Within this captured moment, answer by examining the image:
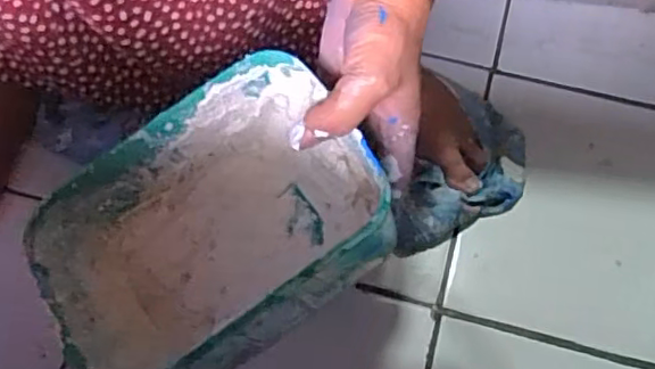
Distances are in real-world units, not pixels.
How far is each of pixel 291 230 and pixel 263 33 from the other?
0.697 feet

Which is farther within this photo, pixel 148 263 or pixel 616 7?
pixel 616 7

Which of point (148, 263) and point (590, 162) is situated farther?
point (590, 162)

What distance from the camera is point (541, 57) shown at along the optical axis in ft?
2.667

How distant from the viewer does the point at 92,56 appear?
0.607m

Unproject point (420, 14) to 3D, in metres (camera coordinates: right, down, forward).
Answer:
(0.051, -0.094, 0.373)

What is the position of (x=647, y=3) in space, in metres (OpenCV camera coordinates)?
(0.403, -0.227, 0.838)

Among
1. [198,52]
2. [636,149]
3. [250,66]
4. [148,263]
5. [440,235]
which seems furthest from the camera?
[636,149]

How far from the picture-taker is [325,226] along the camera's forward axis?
0.443m

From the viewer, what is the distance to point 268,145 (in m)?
0.459

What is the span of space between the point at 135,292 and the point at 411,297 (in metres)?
0.276

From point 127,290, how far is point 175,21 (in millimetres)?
243

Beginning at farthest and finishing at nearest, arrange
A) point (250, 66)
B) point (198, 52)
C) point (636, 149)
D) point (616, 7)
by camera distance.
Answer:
point (616, 7) > point (636, 149) > point (198, 52) > point (250, 66)

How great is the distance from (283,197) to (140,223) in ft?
0.323

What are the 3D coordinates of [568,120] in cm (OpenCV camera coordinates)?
(27.6, -7.4, 76.4)

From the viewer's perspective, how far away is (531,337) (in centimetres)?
59.3

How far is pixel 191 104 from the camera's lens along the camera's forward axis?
409 millimetres

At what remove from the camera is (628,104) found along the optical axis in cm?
76.8

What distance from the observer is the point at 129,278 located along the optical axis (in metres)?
0.446

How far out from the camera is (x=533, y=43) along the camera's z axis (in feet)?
2.684

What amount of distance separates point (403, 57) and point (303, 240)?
0.145 m

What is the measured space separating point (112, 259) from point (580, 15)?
0.657 meters

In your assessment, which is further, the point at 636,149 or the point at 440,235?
the point at 636,149
